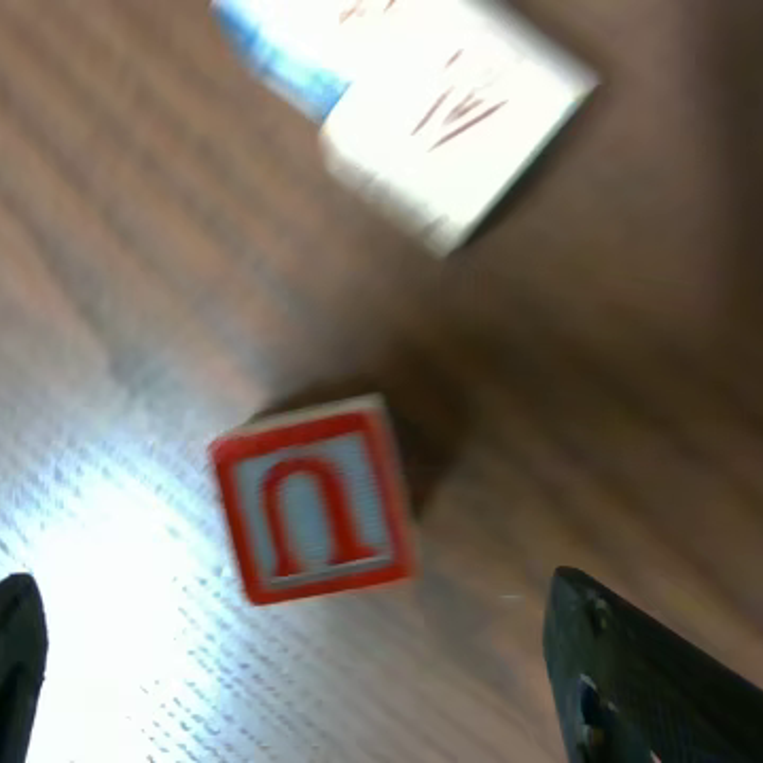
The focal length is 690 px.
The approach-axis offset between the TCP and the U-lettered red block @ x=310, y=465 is 2.6 centimeters.
